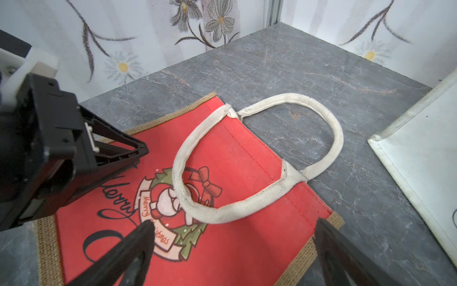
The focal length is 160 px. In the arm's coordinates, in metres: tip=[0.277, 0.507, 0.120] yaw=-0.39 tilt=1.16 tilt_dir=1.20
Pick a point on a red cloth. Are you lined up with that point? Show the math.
Red cloth: at (241, 252)
Going straight down, the gripper lands at: (236, 254)
Offset right in the picture ≈ 0.006 m
Offset up in the picture ≈ 0.001 m
Picture right, in the arm's axes = (cos(yaw), sin(yaw)) = (cos(-0.39), sin(-0.39)) = (0.925, -0.380)
Picture up, in the arm's axes = (-sin(yaw), cos(yaw)) = (0.380, 0.925)
Move = offset right × picture right + offset up × picture up = 0.006 × (0.925, -0.380) + 0.001 × (0.380, 0.925) = (0.006, -0.001) m
Goal = tip + move = (0.277, 0.507) + (0.006, -0.001) = (0.283, 0.506) m
Distance to move = √(0.006² + (-0.001)²) = 0.006 m
Lined up (within 0.02 m)? 0.006 < 0.02, so yes
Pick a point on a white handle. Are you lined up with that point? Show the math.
White handle: at (238, 210)
Going straight down, the gripper lands at: (236, 254)
Offset right in the picture ≈ 0.003 m
Offset up in the picture ≈ 0.039 m
Picture right, in the arm's axes = (cos(yaw), sin(yaw)) = (cos(-0.39), sin(-0.39)) = (0.925, -0.380)
Picture up, in the arm's axes = (-sin(yaw), cos(yaw)) = (0.380, 0.925)
Move = offset right × picture right + offset up × picture up = 0.003 × (0.925, -0.380) + 0.039 × (0.380, 0.925) = (0.018, 0.035) m
Goal = tip + move = (0.277, 0.507) + (0.018, 0.035) = (0.295, 0.542) m
Distance to move = √(0.018² + 0.035²) = 0.039 m
Lined up (within 0.02 m)? 0.039 ≥ 0.02, so no
